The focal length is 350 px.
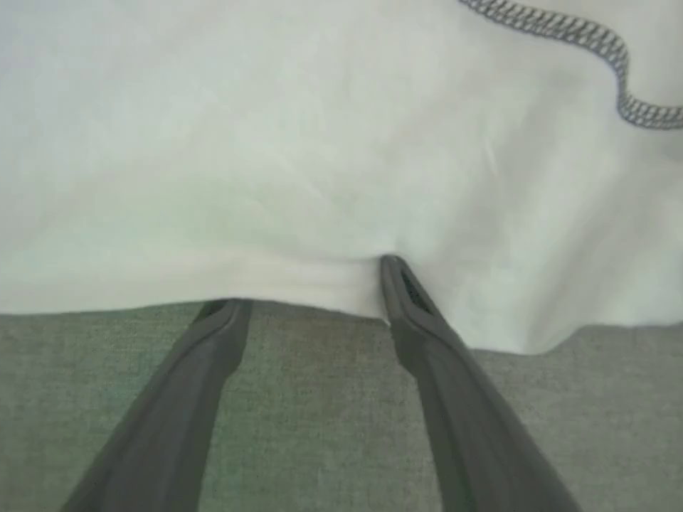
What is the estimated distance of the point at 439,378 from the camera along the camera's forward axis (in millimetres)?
71

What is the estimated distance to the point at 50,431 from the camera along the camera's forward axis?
3.37 inches

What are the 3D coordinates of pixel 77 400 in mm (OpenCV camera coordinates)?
(-71, 40, 87)

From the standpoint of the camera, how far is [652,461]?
109mm

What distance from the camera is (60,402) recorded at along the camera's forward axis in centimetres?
8.6

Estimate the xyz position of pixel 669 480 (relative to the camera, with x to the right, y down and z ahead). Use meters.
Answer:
(0.100, 0.068, 0.110)

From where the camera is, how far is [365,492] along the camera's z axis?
100 mm

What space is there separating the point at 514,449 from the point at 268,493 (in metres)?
0.071

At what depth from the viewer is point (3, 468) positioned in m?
0.084

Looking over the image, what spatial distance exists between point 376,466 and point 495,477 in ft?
0.169

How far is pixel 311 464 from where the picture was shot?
0.098 meters

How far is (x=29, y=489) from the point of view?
8.6 centimetres

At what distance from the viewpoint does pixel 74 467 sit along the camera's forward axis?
0.284 ft

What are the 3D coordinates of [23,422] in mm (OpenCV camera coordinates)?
(-86, 46, 85)
